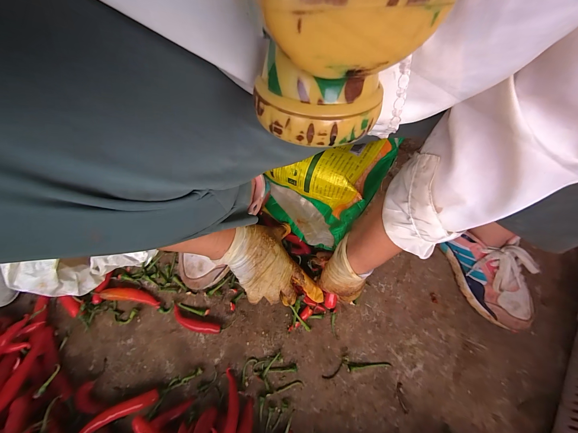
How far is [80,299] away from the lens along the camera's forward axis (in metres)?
0.42

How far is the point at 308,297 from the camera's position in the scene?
1.389ft

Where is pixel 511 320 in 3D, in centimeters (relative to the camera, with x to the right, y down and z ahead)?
(34.5, 16.1, 39.8)

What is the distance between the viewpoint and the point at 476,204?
22.0cm

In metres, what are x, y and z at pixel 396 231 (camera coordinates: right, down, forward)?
(0.115, 0.016, 0.276)

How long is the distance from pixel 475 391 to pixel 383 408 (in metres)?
0.14

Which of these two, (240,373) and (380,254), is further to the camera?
(240,373)

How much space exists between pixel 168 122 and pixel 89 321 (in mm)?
471

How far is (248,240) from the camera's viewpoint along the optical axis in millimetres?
378

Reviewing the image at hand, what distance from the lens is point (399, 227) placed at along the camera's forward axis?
27.3cm

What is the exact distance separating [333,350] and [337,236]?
0.19 meters

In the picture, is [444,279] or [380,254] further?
[444,279]

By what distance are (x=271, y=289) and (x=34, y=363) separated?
1.169ft

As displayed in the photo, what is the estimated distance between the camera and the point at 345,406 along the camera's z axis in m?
0.39

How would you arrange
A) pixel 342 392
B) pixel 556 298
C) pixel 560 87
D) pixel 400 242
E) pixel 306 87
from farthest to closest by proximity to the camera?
pixel 556 298 → pixel 342 392 → pixel 400 242 → pixel 560 87 → pixel 306 87

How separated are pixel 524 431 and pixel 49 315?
0.75m

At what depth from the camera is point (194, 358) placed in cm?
41.1

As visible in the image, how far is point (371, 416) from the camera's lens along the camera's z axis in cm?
38.2

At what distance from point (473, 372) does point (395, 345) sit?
122mm

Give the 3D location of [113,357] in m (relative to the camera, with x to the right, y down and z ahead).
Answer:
(-0.280, 0.226, 0.410)

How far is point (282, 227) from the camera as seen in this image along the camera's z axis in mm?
460

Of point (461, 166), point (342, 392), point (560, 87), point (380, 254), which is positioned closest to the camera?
point (560, 87)

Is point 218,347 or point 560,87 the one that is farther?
point 218,347
